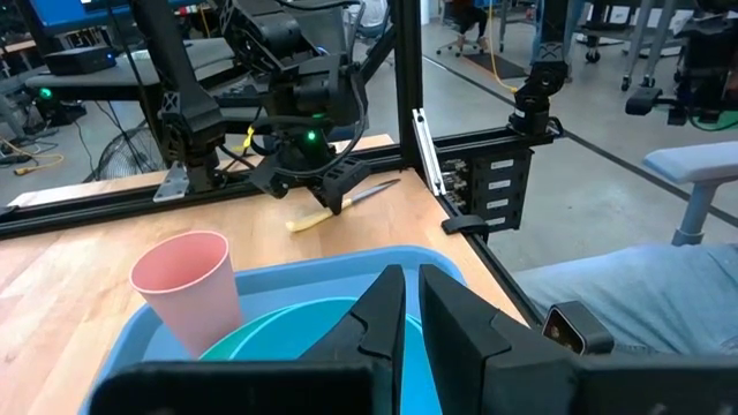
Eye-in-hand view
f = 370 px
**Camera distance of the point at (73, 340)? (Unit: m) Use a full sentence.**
Measured from the camera, the point at (73, 340) is 0.401 m away.

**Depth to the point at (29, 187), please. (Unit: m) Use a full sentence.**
Looking through the camera, the point at (29, 187) is about 2.861 m away.

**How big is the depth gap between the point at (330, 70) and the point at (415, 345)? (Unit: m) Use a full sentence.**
The point at (330, 70) sits deeper in the scene than the point at (415, 345), by 0.138 m.

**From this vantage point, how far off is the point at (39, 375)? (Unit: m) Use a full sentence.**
The point at (39, 375) appears at a camera distance of 0.367 m.

